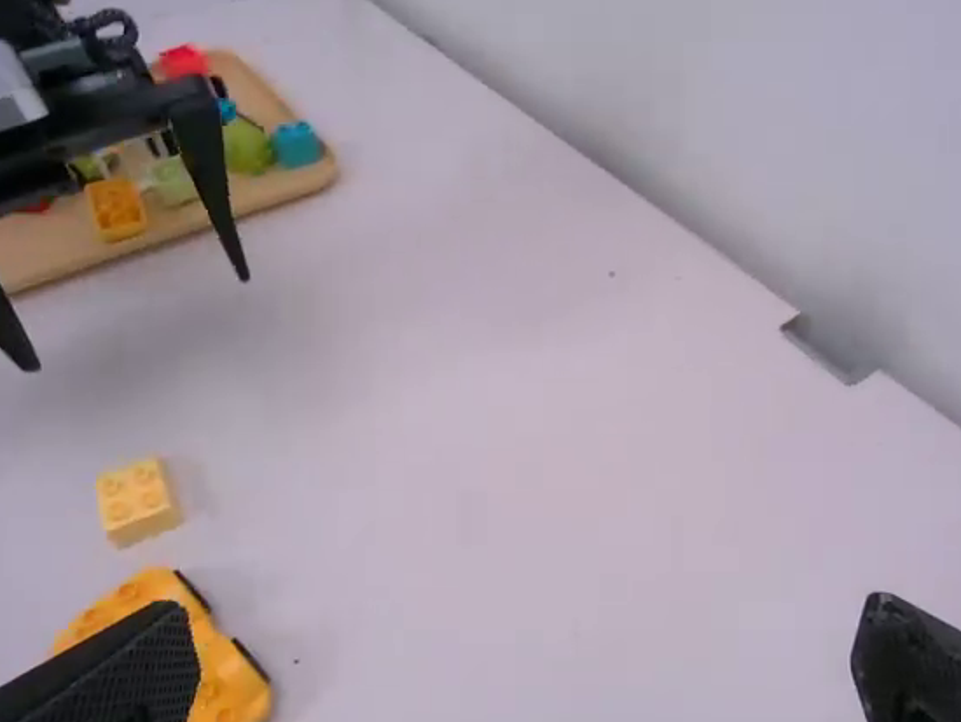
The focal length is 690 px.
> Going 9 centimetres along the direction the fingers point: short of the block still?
yes
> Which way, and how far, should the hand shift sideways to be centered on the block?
19.4 centimetres to the left
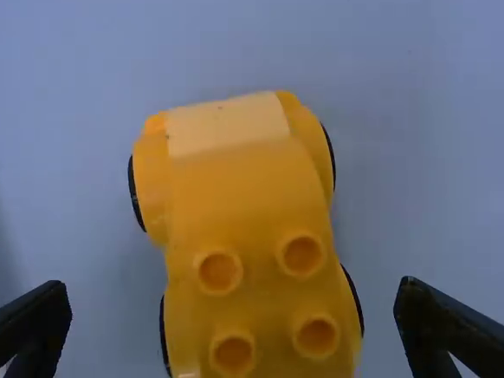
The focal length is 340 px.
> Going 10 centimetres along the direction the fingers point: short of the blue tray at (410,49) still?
no
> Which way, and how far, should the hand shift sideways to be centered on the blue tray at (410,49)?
7.1 centimetres to the right
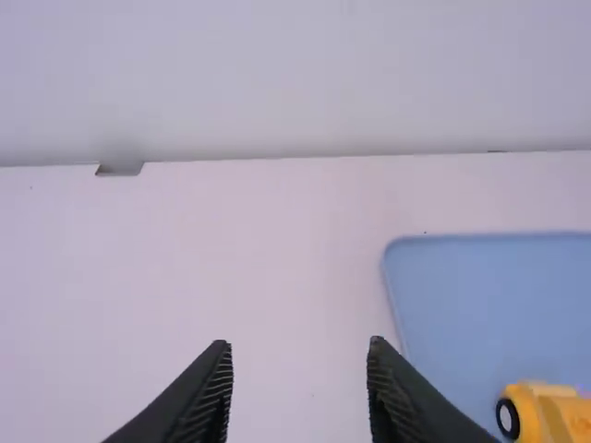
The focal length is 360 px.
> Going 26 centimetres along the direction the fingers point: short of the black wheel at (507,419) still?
no
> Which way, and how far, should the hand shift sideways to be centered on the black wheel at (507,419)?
15.9 centimetres to the right
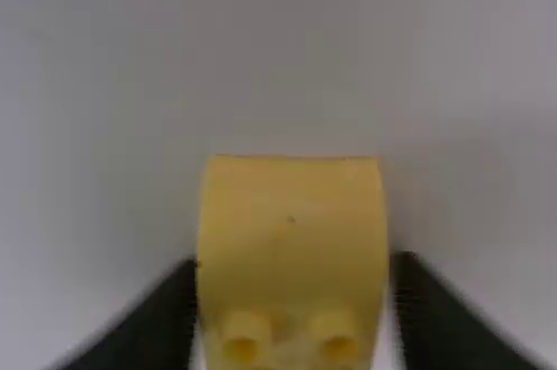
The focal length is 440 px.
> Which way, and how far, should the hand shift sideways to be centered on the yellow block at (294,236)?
0.1 centimetres to the left
